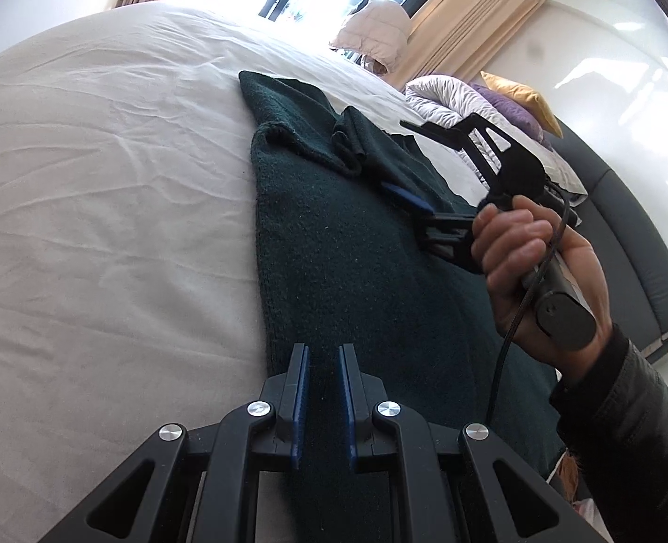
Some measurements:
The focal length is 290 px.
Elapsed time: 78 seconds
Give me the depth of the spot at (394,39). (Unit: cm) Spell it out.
One hundred fifty-six centimetres.
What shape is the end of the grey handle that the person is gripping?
The end of the handle is rounded.
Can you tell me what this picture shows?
A dark green cloth lies on a bed with a pale sheet, while a hand holds a black gripper device over it and another gripper's jaws show at the bottom of the view.
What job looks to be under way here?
Folding or spreading a cloth
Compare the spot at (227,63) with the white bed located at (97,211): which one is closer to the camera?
The white bed located at (97,211).
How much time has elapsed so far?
The elapsed time is 78 seconds.
